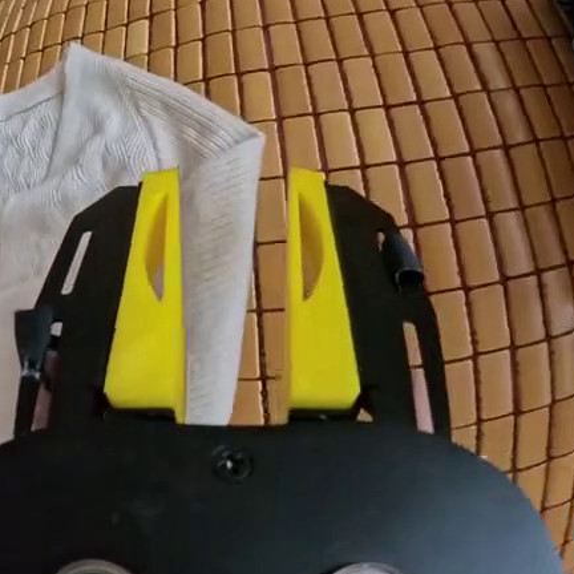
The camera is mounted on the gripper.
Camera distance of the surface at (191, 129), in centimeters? 21.9 centimeters
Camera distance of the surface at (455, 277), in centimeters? 20.8 centimeters
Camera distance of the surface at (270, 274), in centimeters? 22.0 centimeters
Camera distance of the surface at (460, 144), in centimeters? 20.8 centimeters
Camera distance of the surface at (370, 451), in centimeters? 5.7 centimeters
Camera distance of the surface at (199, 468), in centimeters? 5.3 centimeters
